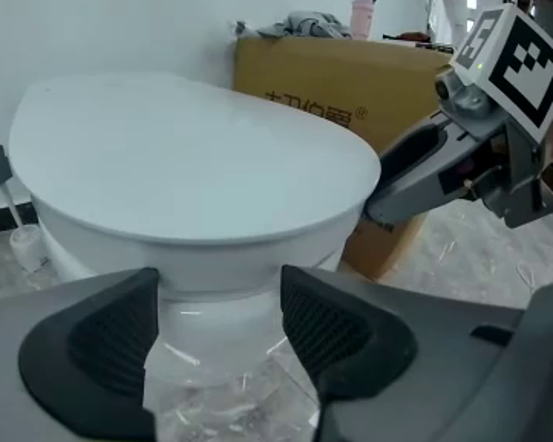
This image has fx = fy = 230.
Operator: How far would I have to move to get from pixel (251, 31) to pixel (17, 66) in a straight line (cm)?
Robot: 80
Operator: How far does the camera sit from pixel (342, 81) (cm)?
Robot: 57
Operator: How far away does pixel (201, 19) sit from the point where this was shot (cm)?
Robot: 58
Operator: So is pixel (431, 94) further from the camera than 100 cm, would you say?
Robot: No
